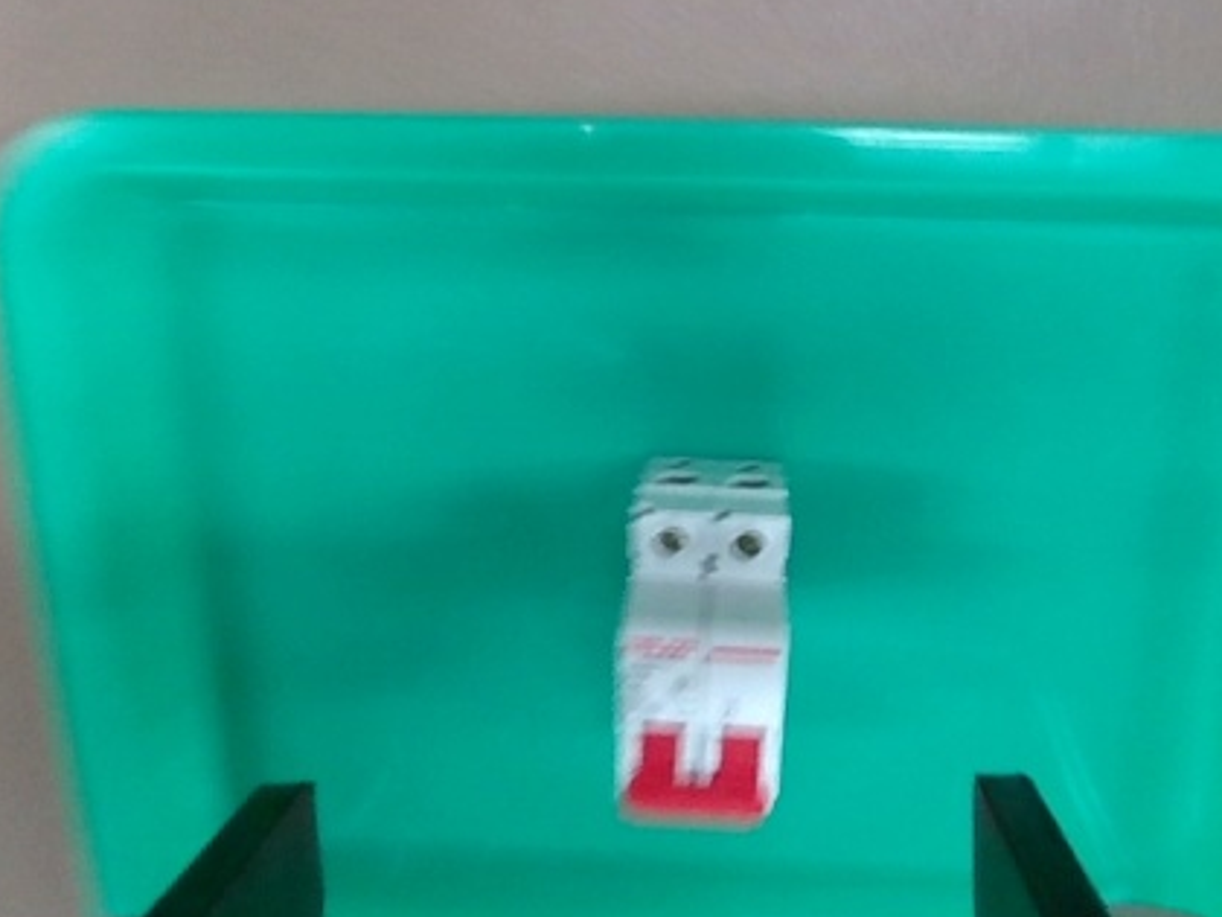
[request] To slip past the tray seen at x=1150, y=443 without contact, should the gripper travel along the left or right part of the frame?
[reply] left
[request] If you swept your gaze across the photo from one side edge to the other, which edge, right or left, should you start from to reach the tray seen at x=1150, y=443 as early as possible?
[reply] right
